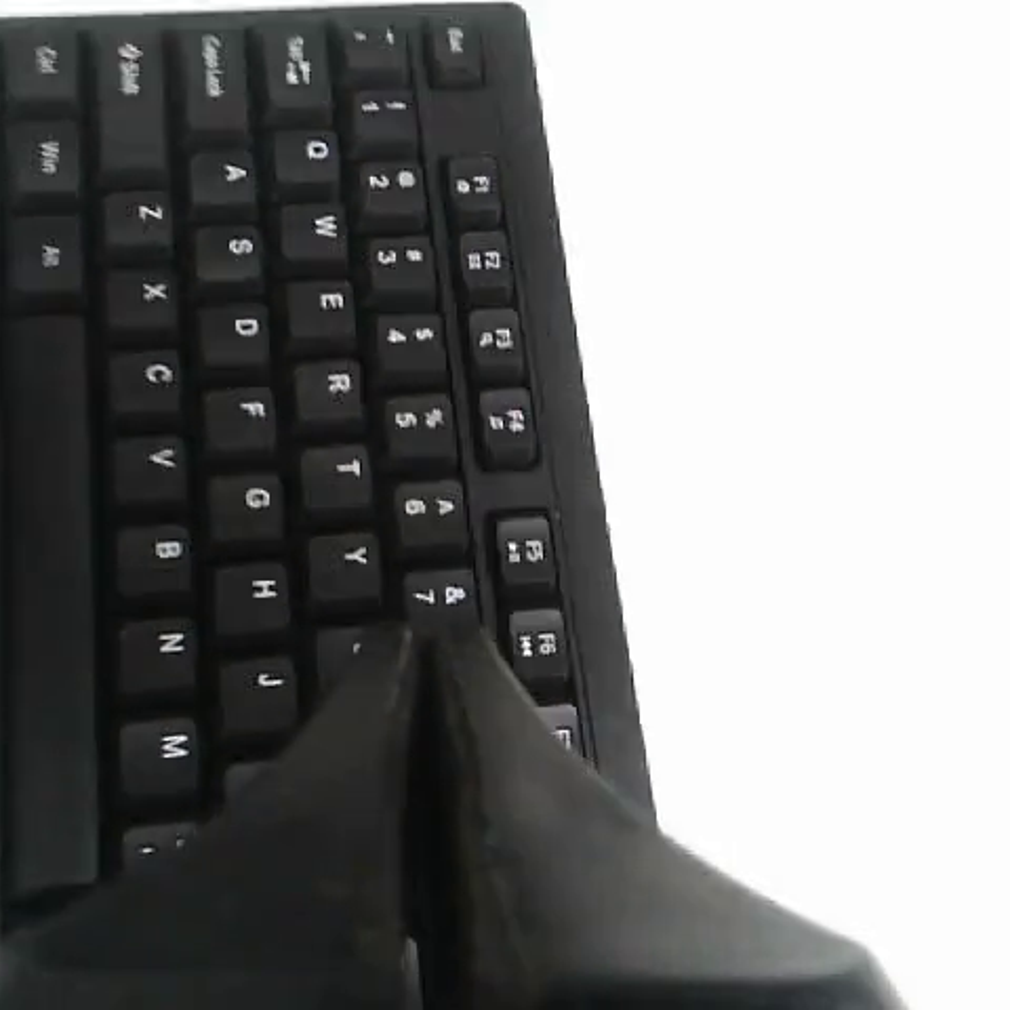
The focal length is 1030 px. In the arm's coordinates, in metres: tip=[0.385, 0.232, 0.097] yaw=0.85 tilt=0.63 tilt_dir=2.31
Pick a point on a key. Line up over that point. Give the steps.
Key: pixel (259, 695)
Going straight down, the gripper lands at: (363, 749)
Offset right in the picture ≈ -0.023 m
Offset up in the picture ≈ 0.009 m
Picture right, in the arm's axes = (cos(yaw), sin(yaw)) = (cos(0.85), sin(0.85)) = (0.660, 0.751)
Picture up, in the arm's axes = (-sin(yaw), cos(yaw)) = (-0.751, 0.660)
Move = offset right · picture right + offset up · picture up = -0.023 · (0.660, 0.751) + 0.009 · (-0.751, 0.660) = (-0.022, -0.011) m
New position = tip + move = (0.385, 0.232) + (-0.022, -0.011) = (0.363, 0.221) m
Distance to move = √((-0.022)² + (-0.011)²) = 0.025 m
Lined up before the move (within 0.02 m)? 0.025 ≥ 0.02, so no
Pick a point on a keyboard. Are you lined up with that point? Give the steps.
Keyboard: pixel (251, 398)
Going straight down, the gripper lands at: (363, 749)
Offset right in the picture ≈ -0.028 m
Offset up in the picture ≈ 0.071 m
Picture right, in the arm's axes = (cos(yaw), sin(yaw)) = (cos(0.85), sin(0.85)) = (0.660, 0.751)
Picture up, in the arm's axes = (-sin(yaw), cos(yaw)) = (-0.751, 0.660)
Move = offset right · picture right + offset up · picture up = -0.028 · (0.660, 0.751) + 0.071 · (-0.751, 0.660) = (-0.072, 0.026) m
New position = tip + move = (0.385, 0.232) + (-0.072, 0.026) = (0.313, 0.258) m
Distance to move = √((-0.072)² + 0.026²) = 0.077 m
Lined up (within 0.02 m)? 0.077 ≥ 0.02, so no
